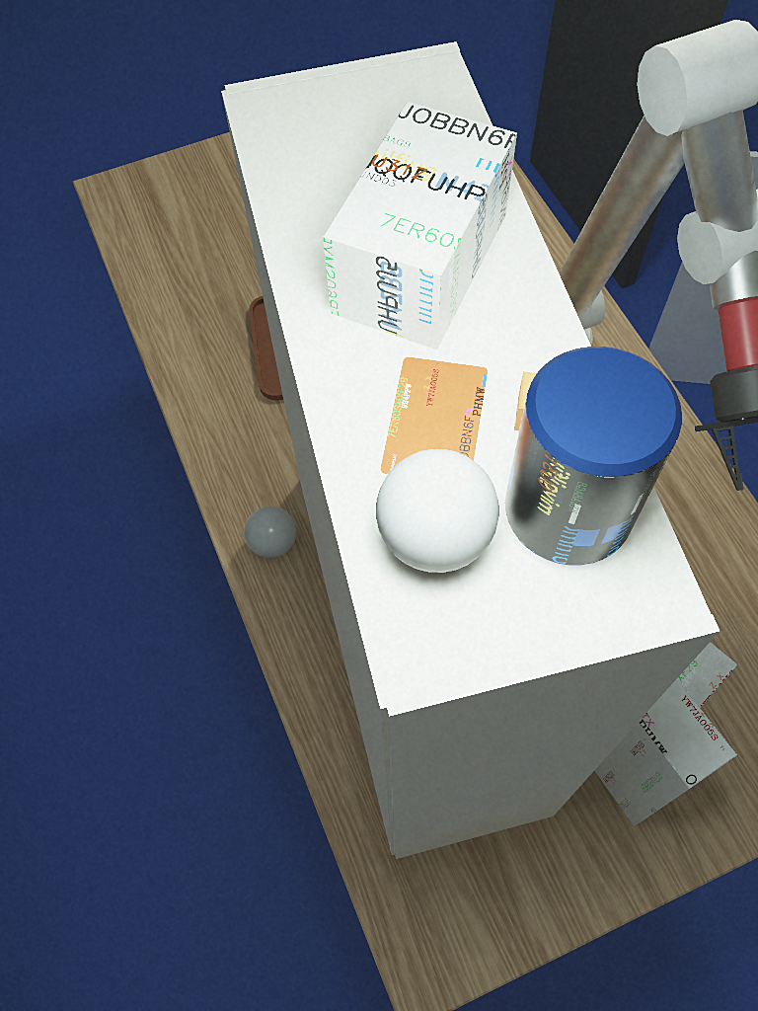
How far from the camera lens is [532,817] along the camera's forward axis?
1.017 m

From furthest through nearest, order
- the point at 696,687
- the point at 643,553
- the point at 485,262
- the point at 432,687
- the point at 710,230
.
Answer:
1. the point at 696,687
2. the point at 710,230
3. the point at 485,262
4. the point at 643,553
5. the point at 432,687

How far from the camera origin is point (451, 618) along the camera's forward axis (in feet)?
1.668

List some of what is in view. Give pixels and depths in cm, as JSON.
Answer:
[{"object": "ball", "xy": [437, 510], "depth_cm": 46.8}]

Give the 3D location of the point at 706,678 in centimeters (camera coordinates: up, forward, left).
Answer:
(-20.9, 111.9, -39.5)

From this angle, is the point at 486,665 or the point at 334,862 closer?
the point at 486,665

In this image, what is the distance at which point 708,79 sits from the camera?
2.603 feet

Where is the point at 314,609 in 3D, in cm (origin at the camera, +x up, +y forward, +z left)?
(-13.2, 117.2, 8.2)

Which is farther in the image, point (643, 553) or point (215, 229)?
point (215, 229)

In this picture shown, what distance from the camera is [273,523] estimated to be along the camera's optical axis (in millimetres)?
1155

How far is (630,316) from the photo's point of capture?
2.526 metres

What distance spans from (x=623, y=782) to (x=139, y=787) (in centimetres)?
128.3

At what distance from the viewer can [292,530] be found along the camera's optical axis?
3.844 feet

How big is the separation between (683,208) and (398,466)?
99.40 inches

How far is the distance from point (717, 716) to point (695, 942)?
0.966m

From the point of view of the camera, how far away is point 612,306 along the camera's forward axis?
1.383m

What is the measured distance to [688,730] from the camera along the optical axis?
86.7 cm

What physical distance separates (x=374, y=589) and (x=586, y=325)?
0.846m
